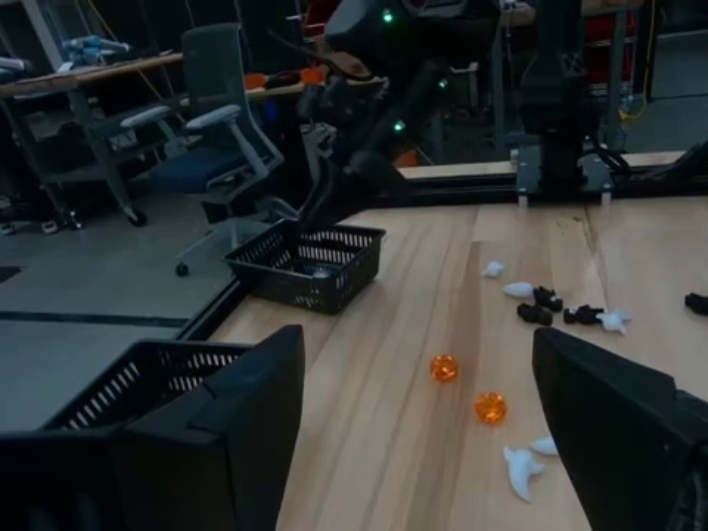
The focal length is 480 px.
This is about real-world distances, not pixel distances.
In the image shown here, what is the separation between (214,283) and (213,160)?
24.28 inches

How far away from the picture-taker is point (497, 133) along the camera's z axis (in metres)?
2.591

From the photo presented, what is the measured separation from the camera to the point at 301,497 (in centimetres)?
31.5

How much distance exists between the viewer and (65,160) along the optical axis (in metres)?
3.644

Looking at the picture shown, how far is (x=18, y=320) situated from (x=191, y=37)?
1.644 meters

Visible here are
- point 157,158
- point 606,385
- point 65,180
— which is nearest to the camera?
point 606,385

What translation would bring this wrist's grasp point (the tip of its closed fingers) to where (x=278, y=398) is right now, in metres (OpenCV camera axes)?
(-0.033, 0.003, -0.023)

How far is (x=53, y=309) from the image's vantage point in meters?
2.559

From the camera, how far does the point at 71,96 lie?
3350 mm

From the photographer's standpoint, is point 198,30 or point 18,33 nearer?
point 198,30

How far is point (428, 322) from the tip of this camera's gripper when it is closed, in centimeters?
35.2

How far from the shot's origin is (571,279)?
0.469 metres

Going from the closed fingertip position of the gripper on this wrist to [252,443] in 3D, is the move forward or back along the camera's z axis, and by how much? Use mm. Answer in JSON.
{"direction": "back", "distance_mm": 34}

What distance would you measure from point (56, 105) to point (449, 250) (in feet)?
13.438

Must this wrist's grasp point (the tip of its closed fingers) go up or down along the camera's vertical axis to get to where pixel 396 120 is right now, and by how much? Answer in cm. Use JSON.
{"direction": "up", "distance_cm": 15.1}

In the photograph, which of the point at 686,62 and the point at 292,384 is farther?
the point at 686,62

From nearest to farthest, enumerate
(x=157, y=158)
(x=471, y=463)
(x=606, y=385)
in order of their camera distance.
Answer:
(x=606, y=385) < (x=471, y=463) < (x=157, y=158)

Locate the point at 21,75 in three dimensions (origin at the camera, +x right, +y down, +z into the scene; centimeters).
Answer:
(-230.3, -132.0, 353.6)

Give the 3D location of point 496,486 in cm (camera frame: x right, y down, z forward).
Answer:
(9.0, 13.9, 29.1)

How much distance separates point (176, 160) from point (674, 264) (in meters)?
2.499

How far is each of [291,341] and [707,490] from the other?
2.79 inches

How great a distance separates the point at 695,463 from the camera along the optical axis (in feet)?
0.191

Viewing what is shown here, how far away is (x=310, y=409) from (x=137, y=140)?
3.922m

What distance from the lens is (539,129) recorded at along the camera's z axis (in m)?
0.603

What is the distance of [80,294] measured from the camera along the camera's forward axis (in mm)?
2665

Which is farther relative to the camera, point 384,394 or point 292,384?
point 384,394

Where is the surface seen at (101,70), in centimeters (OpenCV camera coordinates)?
(-175.2, -136.3, 349.0)
